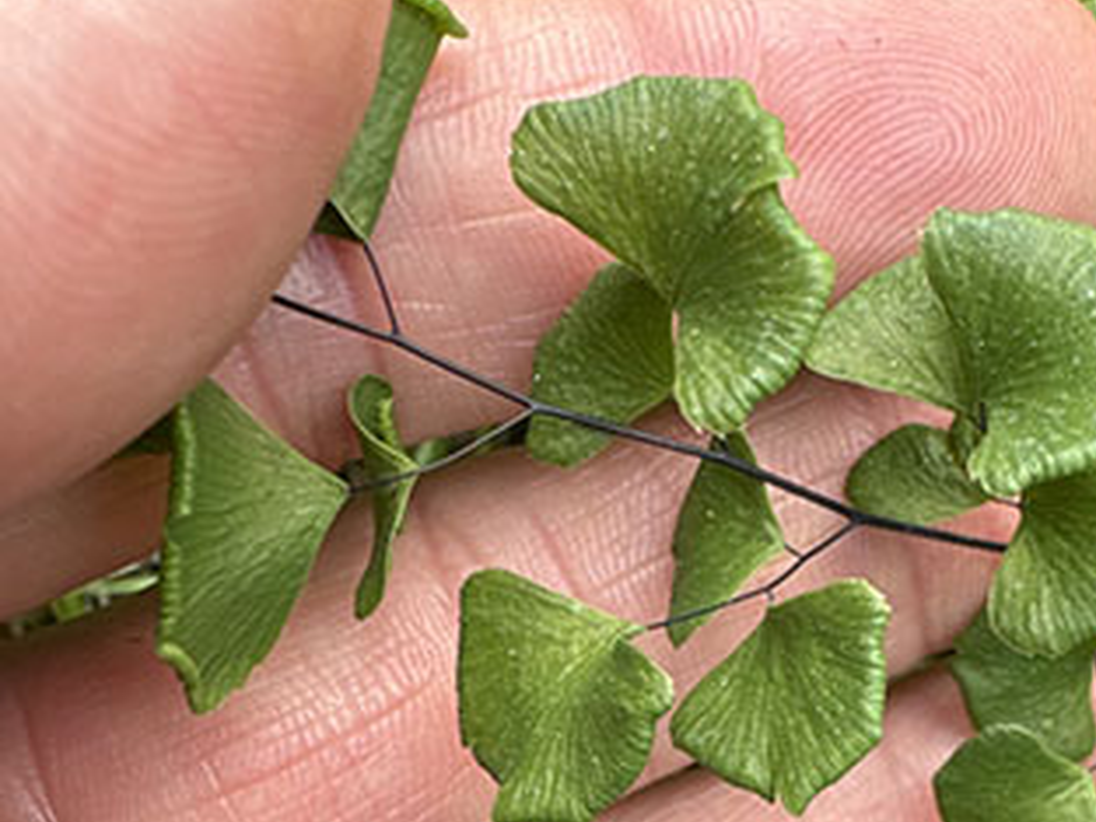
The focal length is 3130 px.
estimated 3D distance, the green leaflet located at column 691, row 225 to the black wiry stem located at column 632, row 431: 1.3 centimetres.
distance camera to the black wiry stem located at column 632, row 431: 18.4 centimetres.
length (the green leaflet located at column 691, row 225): 1.9 centimetres.
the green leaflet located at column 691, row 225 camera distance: 17.8 centimetres.
